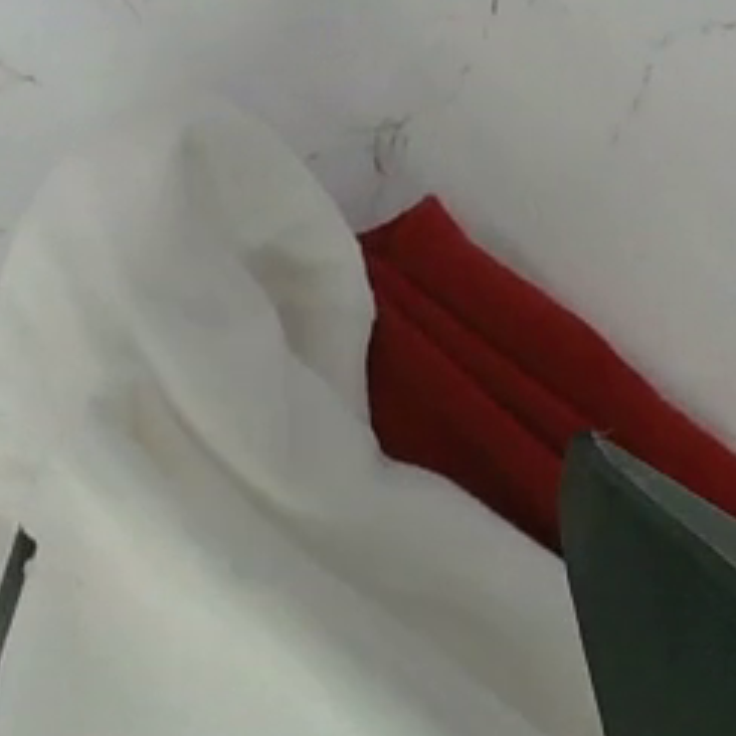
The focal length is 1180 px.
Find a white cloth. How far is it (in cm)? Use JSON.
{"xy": [294, 668], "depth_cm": 16.9}
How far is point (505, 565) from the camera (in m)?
0.18
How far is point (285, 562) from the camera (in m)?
0.17
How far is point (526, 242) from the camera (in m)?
0.25
